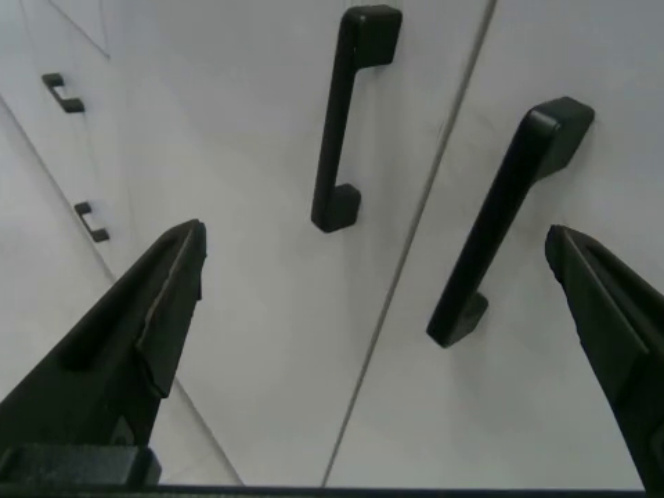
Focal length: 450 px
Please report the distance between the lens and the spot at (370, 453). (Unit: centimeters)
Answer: 30.2cm
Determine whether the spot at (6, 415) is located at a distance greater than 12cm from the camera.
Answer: no
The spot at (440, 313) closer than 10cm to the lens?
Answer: no
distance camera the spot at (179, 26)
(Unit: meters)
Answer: 0.308m
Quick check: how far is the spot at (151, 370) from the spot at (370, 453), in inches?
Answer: 9.9in
